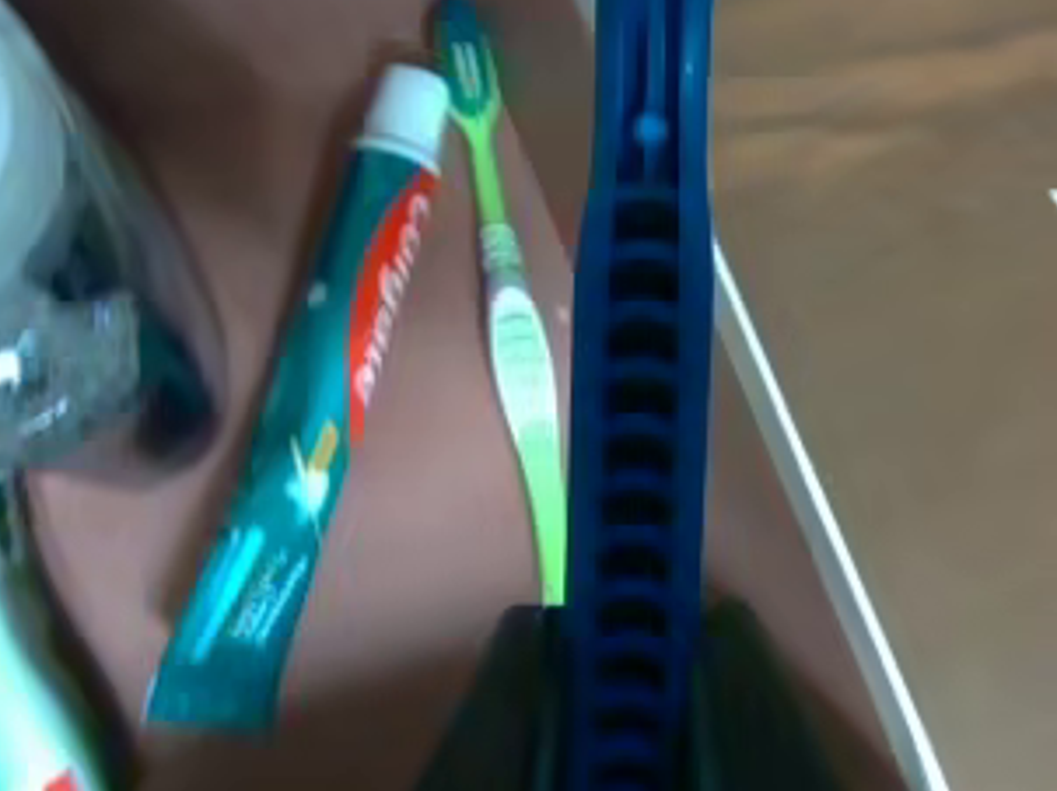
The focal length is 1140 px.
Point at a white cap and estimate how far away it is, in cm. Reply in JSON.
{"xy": [404, 124], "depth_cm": 25.5}
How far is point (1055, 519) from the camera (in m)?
0.282
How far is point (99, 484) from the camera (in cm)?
24.4
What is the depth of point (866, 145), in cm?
29.6
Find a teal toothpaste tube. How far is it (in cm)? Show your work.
Location: (218, 677)
Edge pixels: (205, 726), (423, 72)
Size in pixels = √((423 − 205)² + (726 − 72)²) = 689 px
Actual size ≈ 14.4 cm
Depth = focal length × actual size ÷ size in pixels = 1140 × 14.4 ÷ 689 = 23.8 cm
